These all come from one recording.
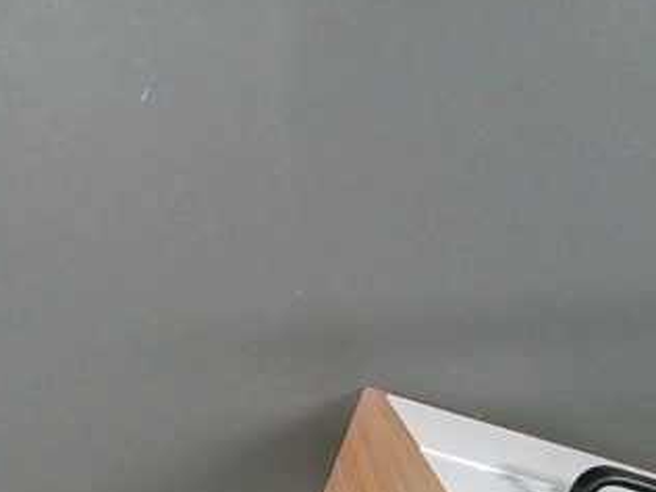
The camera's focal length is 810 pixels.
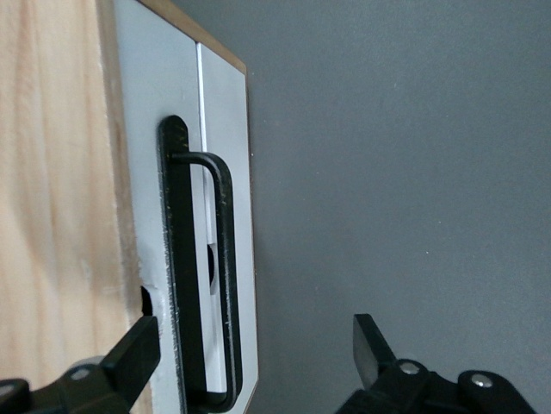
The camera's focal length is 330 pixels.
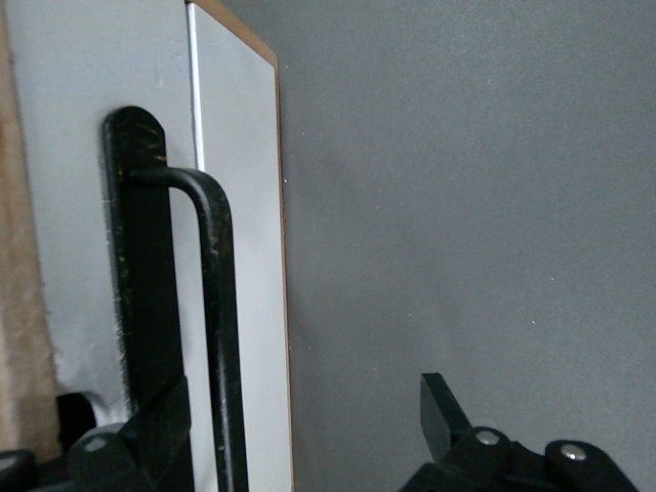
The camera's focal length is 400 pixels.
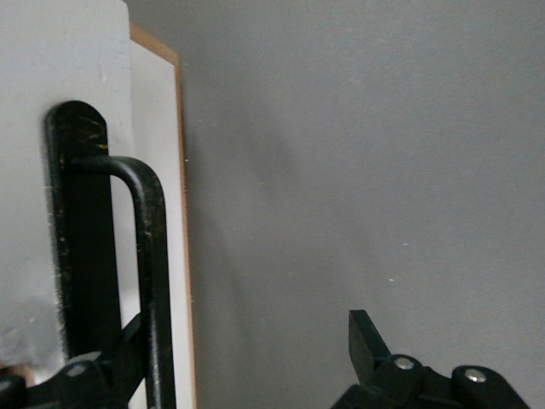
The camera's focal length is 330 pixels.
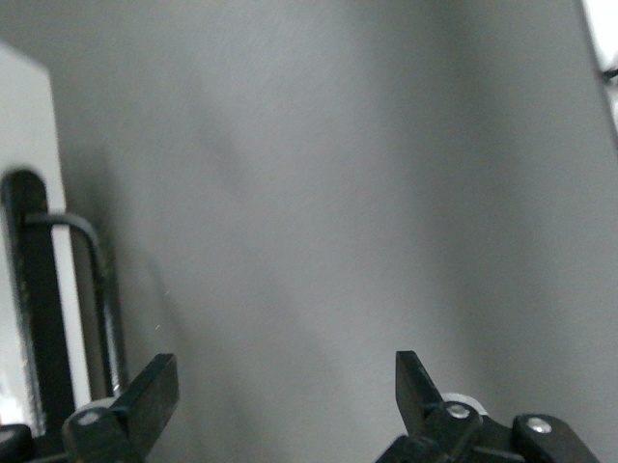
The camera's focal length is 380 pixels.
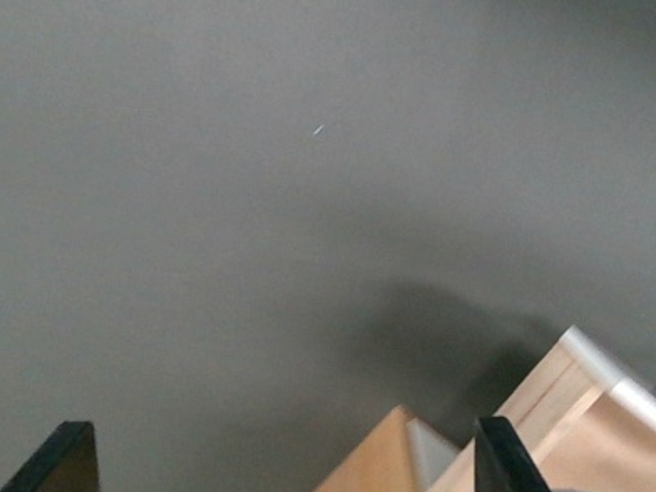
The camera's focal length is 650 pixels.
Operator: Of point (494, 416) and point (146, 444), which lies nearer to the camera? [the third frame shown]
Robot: Point (146, 444)
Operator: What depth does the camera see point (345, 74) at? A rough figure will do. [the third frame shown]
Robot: 27 cm
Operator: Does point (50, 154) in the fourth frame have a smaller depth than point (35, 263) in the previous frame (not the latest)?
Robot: Yes
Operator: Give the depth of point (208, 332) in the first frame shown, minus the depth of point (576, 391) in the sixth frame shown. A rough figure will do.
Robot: 17 cm
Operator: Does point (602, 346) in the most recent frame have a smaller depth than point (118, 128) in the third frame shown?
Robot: No
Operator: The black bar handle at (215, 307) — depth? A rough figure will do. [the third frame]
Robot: 13 cm
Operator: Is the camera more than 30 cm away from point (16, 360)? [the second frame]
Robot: No
